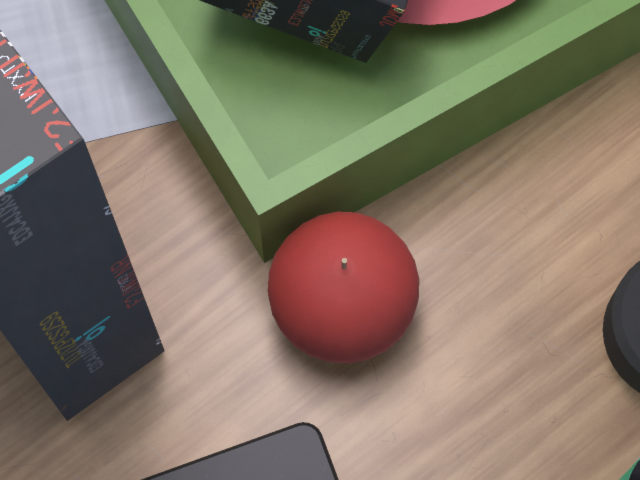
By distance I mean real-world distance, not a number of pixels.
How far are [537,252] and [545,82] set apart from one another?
0.086m

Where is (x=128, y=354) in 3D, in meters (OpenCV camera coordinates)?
(-0.091, 0.054, 0.781)

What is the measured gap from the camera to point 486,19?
0.872 metres

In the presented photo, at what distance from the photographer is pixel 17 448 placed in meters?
0.805

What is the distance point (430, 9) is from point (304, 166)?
137mm

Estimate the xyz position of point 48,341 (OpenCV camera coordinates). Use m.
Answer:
(-0.114, 0.043, 0.690)

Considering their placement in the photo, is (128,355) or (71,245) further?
(128,355)

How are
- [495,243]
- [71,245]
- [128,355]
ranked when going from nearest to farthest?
1. [71,245]
2. [128,355]
3. [495,243]

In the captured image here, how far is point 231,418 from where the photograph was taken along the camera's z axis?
809 mm

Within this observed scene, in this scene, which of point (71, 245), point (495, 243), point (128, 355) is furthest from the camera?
point (495, 243)

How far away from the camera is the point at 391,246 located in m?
0.774

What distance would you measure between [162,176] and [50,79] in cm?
8.1

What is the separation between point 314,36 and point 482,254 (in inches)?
5.47

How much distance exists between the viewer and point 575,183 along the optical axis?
0.846 metres

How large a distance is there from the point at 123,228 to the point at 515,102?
0.209m

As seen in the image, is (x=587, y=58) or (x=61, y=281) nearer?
(x=61, y=281)

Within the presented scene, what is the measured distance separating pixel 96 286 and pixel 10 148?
13.9 centimetres

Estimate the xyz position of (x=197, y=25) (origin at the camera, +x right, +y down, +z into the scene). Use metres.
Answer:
(-0.065, -0.113, 0.871)

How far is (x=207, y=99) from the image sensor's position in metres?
0.780

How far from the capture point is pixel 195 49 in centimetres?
86.7

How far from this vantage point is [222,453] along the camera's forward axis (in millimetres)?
791

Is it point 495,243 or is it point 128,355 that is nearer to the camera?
point 128,355

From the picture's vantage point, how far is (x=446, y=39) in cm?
86.8
